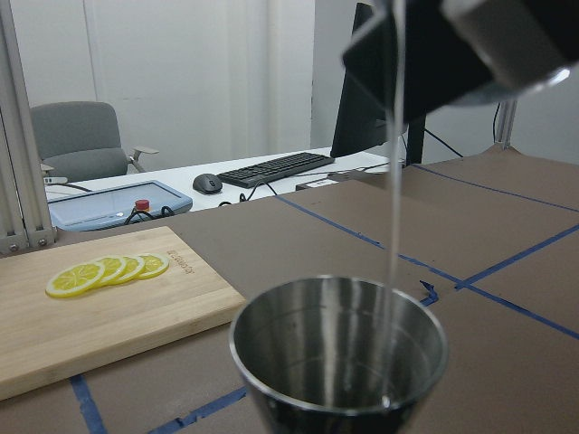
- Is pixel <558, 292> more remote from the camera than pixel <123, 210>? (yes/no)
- No
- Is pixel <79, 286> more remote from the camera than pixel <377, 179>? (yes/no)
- No
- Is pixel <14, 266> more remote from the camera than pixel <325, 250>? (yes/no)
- No
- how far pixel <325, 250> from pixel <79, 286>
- About 30.2 cm.
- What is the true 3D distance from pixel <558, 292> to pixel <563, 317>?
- Somewhere around 5.8 cm.
